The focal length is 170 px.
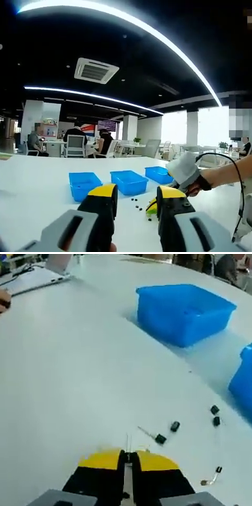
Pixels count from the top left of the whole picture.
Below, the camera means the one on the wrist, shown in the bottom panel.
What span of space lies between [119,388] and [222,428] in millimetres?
114

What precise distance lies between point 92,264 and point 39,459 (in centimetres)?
91.3

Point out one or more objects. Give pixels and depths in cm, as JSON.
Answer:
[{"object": "resistor", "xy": [126, 441], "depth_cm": 14.0}]

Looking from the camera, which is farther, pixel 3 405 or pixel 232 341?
pixel 232 341

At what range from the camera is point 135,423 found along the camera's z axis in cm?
15.3

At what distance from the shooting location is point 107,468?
83 millimetres

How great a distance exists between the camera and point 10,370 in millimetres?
191

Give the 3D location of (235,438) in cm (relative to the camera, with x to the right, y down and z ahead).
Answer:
(10.8, 6.0, 14.0)

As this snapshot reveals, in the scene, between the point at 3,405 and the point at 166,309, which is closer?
the point at 3,405

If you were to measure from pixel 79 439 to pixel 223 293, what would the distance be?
2.159 feet

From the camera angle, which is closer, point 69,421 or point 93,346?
point 69,421

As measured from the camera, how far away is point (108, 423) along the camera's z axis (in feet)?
0.498

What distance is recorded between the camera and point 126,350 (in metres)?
0.227

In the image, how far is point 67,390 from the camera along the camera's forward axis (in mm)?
175

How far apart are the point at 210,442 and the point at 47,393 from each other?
169 mm

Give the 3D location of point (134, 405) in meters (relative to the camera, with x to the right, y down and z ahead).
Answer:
(0.009, 0.025, 0.166)

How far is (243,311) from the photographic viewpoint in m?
0.399

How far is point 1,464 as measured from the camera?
4.36 inches
